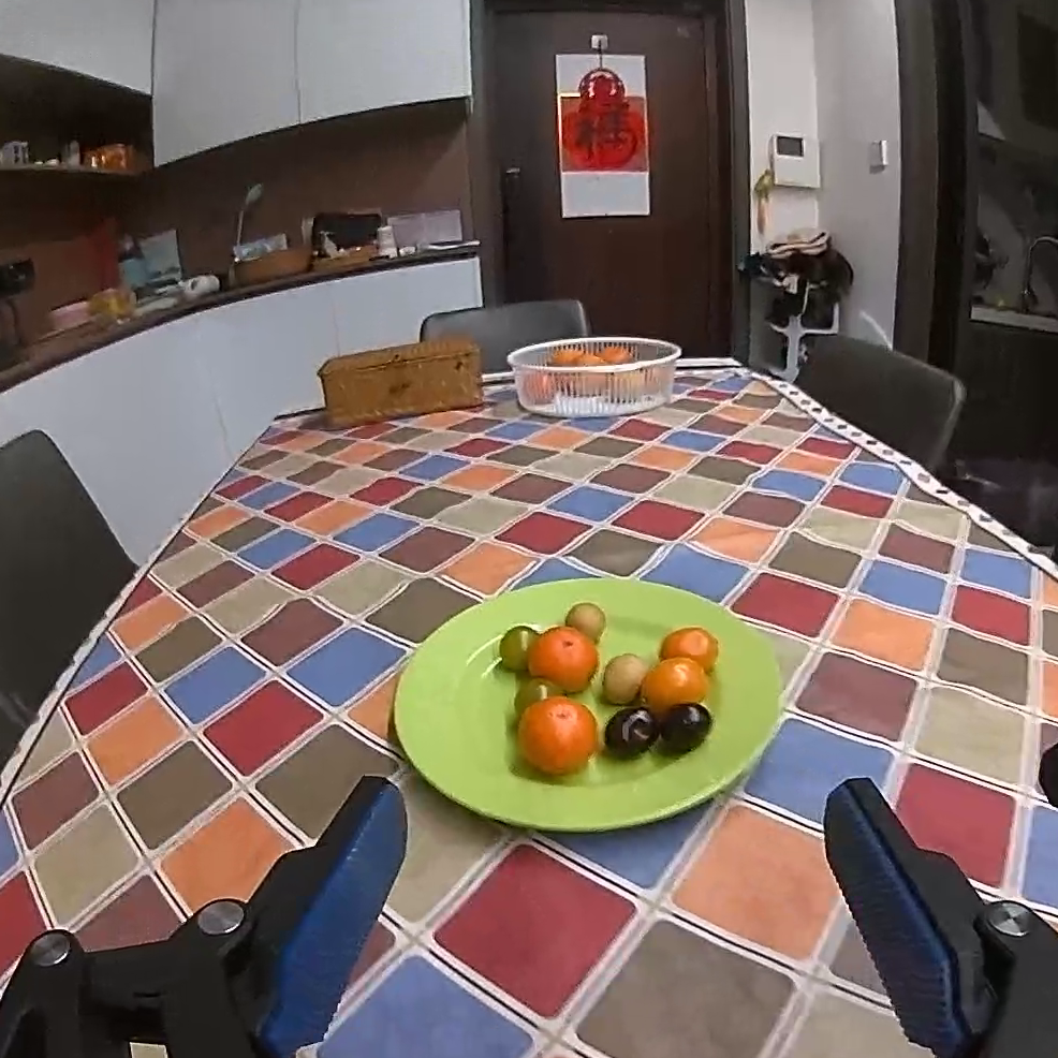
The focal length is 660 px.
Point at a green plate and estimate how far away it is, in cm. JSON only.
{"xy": [452, 694], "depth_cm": 38.4}
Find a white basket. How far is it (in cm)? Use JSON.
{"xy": [571, 388], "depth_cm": 90.7}
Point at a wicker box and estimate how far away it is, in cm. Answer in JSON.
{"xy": [410, 379], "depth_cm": 94.8}
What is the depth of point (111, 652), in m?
0.450
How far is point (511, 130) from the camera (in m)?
1.928
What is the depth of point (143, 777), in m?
0.333
